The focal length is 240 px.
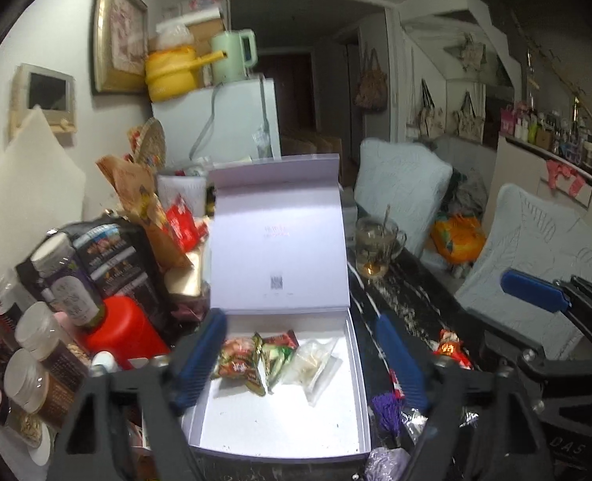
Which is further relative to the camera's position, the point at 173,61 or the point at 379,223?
the point at 173,61

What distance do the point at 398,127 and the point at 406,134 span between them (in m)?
0.108

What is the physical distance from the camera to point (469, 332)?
0.094m

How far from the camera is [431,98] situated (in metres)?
1.608

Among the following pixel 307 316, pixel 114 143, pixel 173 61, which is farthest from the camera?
pixel 173 61

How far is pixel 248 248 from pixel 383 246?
0.811ft

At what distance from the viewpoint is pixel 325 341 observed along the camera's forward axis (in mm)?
367

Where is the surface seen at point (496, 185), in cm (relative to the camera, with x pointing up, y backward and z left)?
(39.5, -122.0, -139.4)

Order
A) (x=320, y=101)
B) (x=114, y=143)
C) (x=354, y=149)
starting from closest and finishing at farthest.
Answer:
(x=114, y=143) → (x=354, y=149) → (x=320, y=101)

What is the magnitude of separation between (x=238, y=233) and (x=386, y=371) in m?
0.328

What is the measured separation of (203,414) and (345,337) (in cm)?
25.5

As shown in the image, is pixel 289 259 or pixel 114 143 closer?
pixel 289 259

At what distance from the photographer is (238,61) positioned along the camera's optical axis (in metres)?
0.764

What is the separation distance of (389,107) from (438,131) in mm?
515

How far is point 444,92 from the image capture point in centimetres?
160.2

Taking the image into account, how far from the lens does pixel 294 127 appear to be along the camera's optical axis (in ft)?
11.800

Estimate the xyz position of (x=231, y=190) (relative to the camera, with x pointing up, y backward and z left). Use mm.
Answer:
(92, -429, 119)

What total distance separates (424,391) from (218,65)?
1.094 meters

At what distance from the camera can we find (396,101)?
5.162 ft

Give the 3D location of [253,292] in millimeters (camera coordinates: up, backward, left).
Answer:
(-81, -370, 67)

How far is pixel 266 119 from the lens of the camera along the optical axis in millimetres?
903

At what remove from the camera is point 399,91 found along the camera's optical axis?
152.6cm

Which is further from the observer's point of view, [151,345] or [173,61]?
[173,61]
